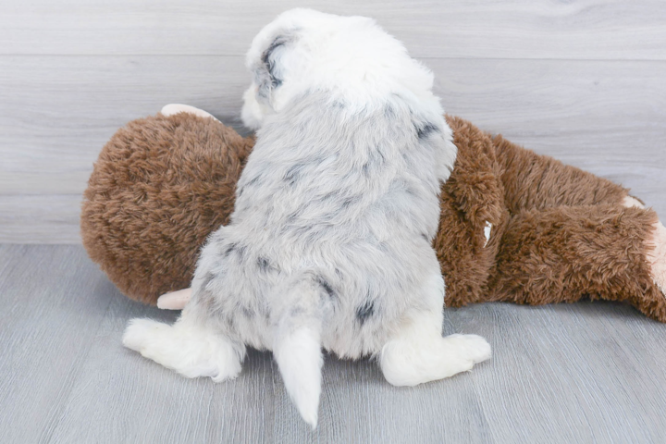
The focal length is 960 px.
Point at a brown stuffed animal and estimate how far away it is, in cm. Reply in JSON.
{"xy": [474, 240], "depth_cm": 76.8}
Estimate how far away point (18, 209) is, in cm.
88.9
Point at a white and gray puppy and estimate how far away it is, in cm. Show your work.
Location: (327, 220)
Opposite edges: (298, 409), (368, 20)
Size in pixels = sqrt((368 - 298)^2 + (409 - 20)^2) = 395 px
Physical size ≈ 27.6 cm
Distance = focal length * physical size / size in pixels = 960 * 27.6 / 395 = 67.1 cm
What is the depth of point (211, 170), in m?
0.756
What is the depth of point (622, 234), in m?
0.767
